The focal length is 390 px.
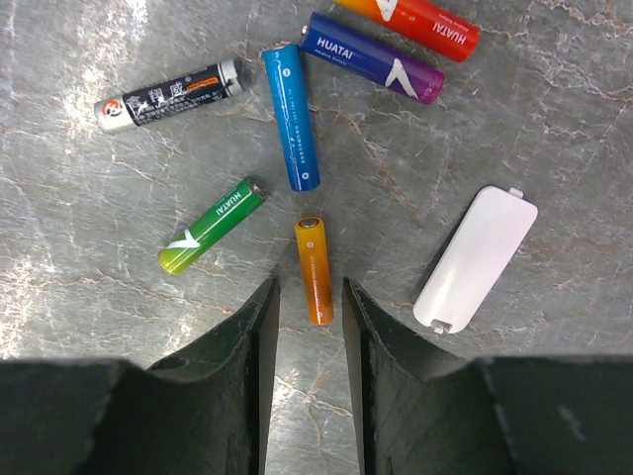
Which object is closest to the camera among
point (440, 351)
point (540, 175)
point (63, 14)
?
point (440, 351)

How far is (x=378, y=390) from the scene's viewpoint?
0.214 feet

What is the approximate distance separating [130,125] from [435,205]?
0.345 feet

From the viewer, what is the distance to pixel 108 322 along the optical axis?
153 millimetres

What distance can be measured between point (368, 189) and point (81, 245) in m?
0.104

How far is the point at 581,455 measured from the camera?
0.097 feet

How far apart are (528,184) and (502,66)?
0.147 ft

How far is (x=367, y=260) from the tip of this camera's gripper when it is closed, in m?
0.025

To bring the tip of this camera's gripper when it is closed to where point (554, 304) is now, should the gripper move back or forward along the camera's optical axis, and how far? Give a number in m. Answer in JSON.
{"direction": "forward", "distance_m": 0.023}

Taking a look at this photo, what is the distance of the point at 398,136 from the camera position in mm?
129

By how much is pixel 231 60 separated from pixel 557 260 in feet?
0.485

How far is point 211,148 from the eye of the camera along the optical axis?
12.5 cm

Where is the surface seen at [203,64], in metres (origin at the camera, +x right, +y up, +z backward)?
(-0.033, 0.051, -0.114)

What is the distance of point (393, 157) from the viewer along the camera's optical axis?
0.133m

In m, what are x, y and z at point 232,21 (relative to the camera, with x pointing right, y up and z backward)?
(-0.023, 0.062, -0.109)

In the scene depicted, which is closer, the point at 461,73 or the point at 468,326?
the point at 461,73

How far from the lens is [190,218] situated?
136mm

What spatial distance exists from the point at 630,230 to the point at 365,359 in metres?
0.144

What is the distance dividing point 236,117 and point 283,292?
0.227ft

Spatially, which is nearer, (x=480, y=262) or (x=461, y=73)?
(x=461, y=73)

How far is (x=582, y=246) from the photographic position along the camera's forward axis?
0.520 ft

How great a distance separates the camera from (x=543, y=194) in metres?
0.145

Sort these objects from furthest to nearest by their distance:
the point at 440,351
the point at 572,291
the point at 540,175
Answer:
the point at 572,291 → the point at 540,175 → the point at 440,351

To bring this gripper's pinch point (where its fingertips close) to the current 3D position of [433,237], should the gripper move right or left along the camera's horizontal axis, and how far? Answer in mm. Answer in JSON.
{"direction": "right", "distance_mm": 48}

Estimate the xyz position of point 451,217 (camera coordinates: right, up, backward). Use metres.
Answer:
(0.052, 0.008, -0.146)

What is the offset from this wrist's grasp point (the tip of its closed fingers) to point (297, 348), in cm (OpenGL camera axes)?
(-0.5, -3.0, -2.0)

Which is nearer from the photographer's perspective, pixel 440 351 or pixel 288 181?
pixel 440 351
